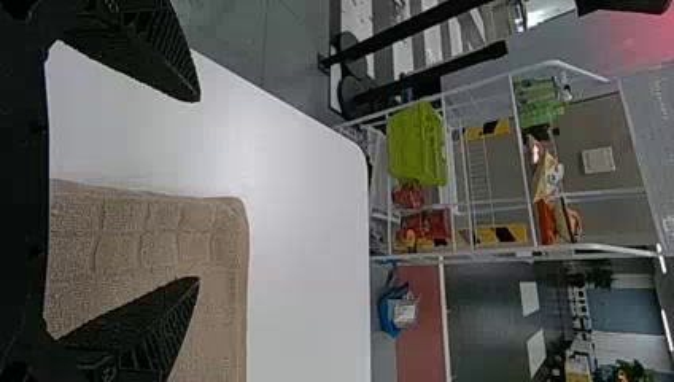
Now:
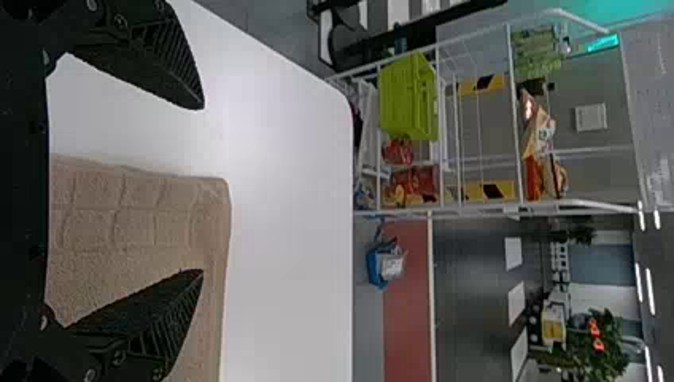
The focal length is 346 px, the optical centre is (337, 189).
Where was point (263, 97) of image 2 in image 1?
[286, 152]
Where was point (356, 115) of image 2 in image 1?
[367, 160]
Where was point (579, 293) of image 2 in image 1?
[603, 342]
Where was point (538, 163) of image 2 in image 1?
[549, 206]
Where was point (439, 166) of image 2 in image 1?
[449, 210]
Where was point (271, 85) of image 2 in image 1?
[293, 140]
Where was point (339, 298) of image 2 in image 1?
[357, 348]
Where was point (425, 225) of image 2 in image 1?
[436, 270]
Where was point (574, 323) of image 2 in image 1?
[602, 376]
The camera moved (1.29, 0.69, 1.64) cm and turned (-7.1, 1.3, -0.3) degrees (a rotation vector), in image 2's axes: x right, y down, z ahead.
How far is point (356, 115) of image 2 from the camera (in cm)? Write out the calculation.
Match in image 1: (367, 160)
Lens distortion: small
Corrected for the turn = (367, 160) rotated by (7.1, -1.3, 0.3) degrees = (360, 116)
Parallax in x = 360 - 356 = 4 px, too small to triangulate
Depth ~ 183.2 cm
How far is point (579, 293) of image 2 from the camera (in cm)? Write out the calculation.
Match in image 1: (603, 342)
Lens distortion: small
Corrected for the turn = (603, 342) rotated by (7.1, -1.3, 0.3) degrees = (579, 292)
Parallax in y = 292 - 293 = -1 px, too small to triangulate
Depth ~ 936.0 cm
